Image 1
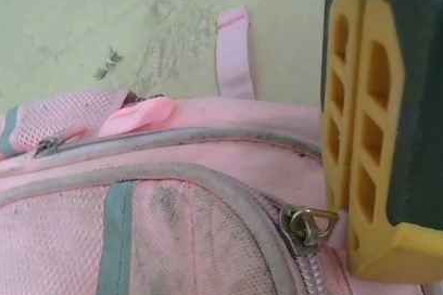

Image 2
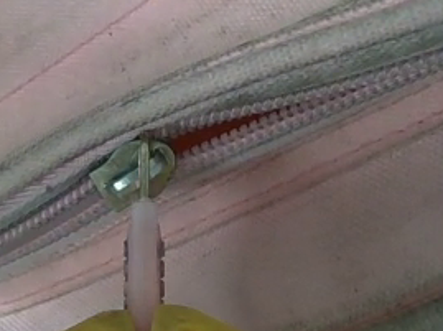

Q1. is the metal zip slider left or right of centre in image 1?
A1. right

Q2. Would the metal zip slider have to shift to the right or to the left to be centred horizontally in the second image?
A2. right

